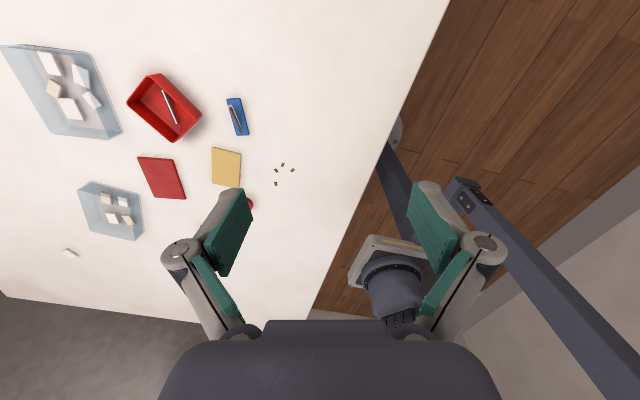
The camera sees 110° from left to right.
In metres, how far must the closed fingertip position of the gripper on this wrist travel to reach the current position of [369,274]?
0.387

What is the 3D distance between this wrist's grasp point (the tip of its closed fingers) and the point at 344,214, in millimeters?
609

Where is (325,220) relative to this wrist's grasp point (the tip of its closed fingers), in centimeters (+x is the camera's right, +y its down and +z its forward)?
(1.4, 6.8, 62.0)

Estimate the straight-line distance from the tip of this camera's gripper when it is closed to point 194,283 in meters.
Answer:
0.079

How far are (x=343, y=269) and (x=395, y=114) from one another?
176.8 cm

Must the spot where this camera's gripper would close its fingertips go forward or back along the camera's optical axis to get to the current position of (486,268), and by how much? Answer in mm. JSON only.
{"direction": "back", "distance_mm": 52}

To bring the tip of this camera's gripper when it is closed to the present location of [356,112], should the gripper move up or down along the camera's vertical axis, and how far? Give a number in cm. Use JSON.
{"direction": "up", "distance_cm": 21.2}

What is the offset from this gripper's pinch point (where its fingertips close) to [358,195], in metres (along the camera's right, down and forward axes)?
(0.113, -0.014, 0.556)

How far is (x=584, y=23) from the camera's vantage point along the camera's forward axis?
1.010 meters

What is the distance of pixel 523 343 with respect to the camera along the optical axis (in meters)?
2.132

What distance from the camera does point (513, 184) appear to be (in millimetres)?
1512

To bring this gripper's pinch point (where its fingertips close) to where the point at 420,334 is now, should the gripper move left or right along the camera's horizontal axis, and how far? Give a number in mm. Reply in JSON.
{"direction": "right", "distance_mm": 23}

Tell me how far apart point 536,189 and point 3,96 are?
2.445 meters

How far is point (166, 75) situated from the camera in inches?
20.03

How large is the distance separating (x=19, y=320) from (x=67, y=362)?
0.417 m

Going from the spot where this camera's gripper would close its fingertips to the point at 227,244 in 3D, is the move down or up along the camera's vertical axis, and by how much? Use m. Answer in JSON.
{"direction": "down", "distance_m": 0.021}

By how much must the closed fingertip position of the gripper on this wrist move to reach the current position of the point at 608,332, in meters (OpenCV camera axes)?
(0.257, 0.119, 0.068)

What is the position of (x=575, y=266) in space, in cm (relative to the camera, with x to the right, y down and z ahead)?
(213.0, 55.4, 188.3)

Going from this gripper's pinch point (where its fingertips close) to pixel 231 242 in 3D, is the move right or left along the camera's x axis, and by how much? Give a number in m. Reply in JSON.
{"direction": "left", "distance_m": 0.050}

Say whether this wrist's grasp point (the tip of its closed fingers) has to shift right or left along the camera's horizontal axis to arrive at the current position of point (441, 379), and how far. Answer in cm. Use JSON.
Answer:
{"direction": "right", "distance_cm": 1.9}
